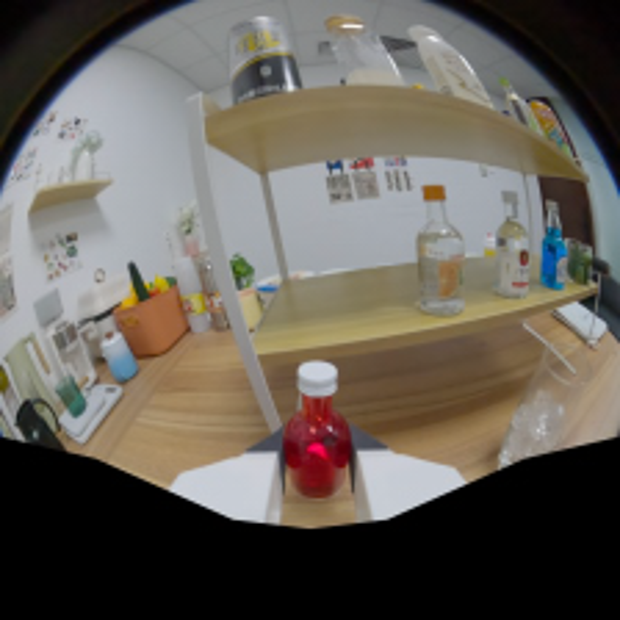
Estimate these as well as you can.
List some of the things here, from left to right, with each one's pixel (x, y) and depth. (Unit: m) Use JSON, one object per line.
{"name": "orange basket", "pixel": [153, 325], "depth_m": 0.514}
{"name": "clear bottle with orange cap", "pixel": [441, 247], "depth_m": 0.144}

